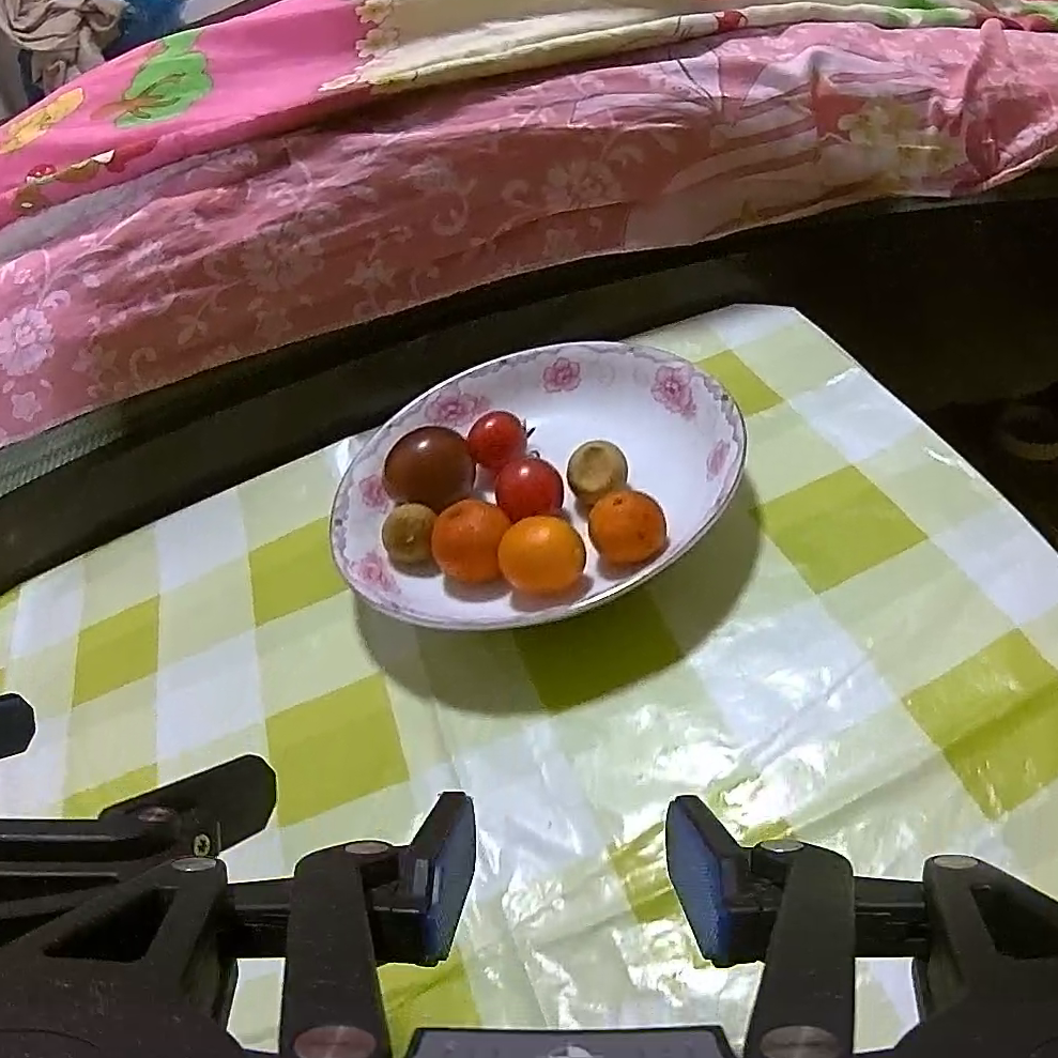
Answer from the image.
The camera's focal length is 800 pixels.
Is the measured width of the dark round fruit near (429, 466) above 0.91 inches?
Yes.
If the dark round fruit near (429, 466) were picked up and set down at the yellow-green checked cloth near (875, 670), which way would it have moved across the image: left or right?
right
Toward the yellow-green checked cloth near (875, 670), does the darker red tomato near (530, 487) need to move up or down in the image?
down
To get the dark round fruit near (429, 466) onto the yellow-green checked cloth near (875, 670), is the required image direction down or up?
down
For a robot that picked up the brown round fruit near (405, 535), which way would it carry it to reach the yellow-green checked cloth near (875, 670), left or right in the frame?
right
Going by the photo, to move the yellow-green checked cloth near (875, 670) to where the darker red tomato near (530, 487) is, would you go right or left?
left
